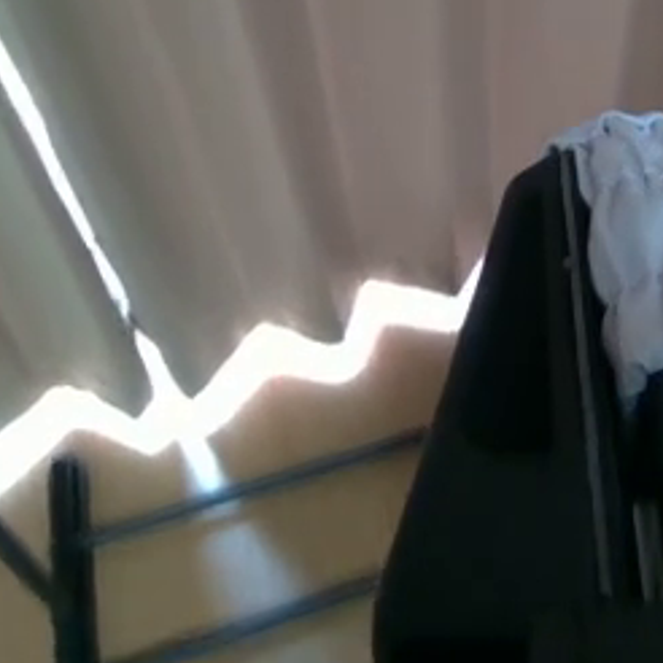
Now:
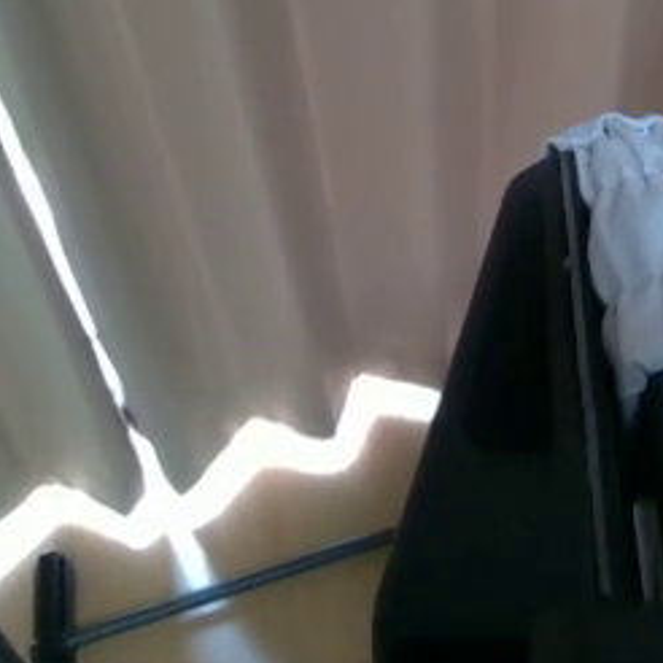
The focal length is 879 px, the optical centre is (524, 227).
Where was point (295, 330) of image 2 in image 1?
[299, 237]
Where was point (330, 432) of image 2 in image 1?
[338, 337]
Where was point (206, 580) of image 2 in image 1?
[217, 484]
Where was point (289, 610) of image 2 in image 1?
[303, 513]
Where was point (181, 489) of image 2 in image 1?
[190, 393]
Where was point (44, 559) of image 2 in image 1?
[57, 466]
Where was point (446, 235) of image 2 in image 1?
[452, 141]
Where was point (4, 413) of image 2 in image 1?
[8, 321]
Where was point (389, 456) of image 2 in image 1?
[398, 366]
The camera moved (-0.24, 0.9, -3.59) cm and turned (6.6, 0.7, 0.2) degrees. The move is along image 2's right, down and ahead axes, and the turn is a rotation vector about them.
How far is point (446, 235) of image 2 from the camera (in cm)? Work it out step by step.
Same point in image 1: (452, 141)
Lens distortion: small
With the camera's turn undone = (452, 141) rotated by (-6.6, -0.7, -0.2) degrees = (441, 243)
Shift in y = 243 − 235 = 8 px, too small to triangulate
Depth by eye ≈ 114.2 cm
